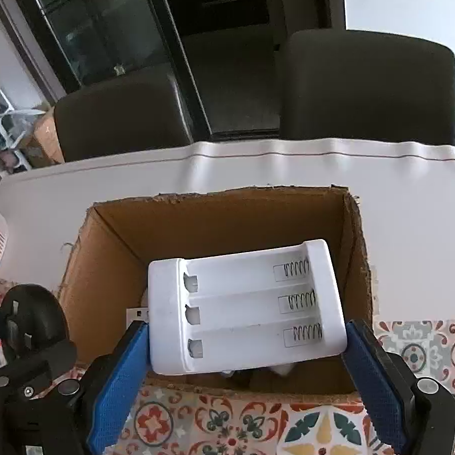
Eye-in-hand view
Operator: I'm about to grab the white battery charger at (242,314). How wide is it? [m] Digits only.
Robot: 0.046
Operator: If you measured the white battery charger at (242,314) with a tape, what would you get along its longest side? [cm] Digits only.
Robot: 7.2
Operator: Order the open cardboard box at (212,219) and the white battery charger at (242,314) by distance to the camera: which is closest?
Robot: white battery charger
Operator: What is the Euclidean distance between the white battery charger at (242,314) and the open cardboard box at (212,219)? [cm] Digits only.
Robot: 15.1
